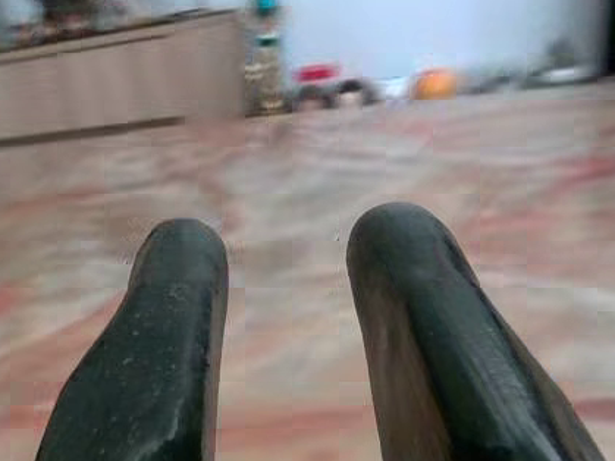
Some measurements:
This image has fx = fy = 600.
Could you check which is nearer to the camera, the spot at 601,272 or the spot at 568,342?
The spot at 568,342.

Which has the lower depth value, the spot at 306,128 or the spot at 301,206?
The spot at 301,206.

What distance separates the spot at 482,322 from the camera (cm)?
7.1 cm.

